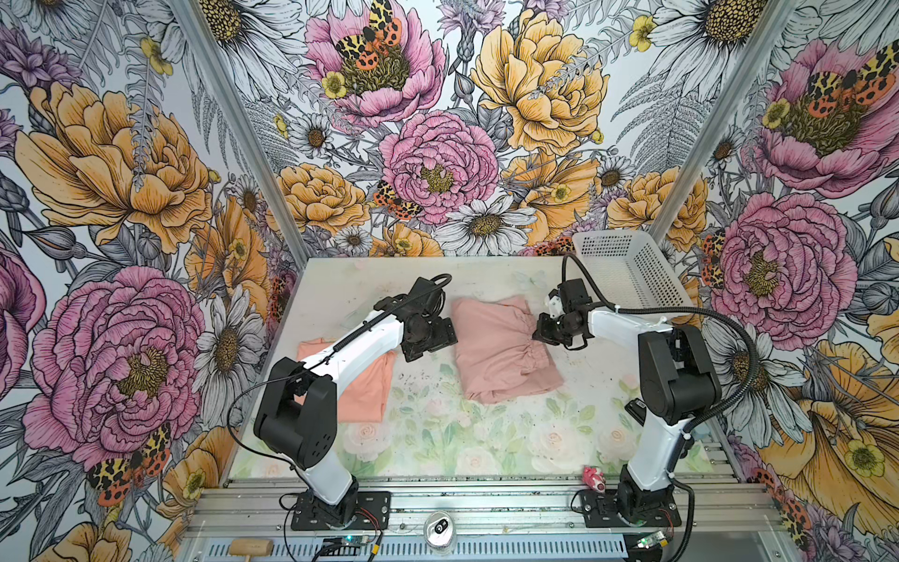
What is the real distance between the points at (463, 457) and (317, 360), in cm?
48.8
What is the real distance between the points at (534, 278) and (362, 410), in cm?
65.6
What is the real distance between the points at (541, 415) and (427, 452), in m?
0.294
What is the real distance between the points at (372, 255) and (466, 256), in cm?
33.8
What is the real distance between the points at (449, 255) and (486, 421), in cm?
60.7
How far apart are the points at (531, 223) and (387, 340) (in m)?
0.743
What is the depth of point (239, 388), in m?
0.916
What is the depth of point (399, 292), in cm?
115.6
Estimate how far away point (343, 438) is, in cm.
85.6
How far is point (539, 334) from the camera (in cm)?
89.5
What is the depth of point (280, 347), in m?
1.020
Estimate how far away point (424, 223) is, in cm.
116.3
